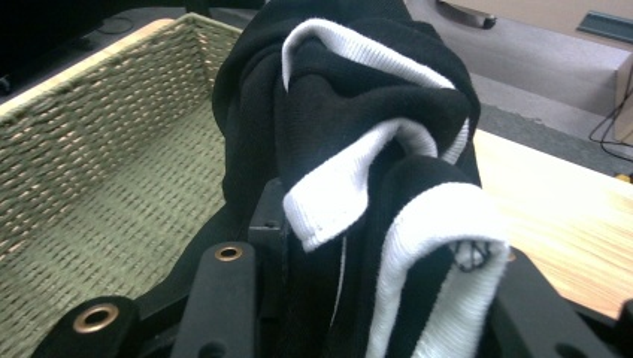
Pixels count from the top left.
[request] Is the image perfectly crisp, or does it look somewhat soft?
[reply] Somewhat soft and grainy
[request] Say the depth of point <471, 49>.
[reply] About 165.6 cm.
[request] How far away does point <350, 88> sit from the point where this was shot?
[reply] It's 8.4 cm away.
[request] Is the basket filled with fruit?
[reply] No, there is no fruit in the basket.
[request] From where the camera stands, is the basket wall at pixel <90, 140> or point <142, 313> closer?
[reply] Closer: point <142, 313>
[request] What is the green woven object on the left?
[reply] A basket
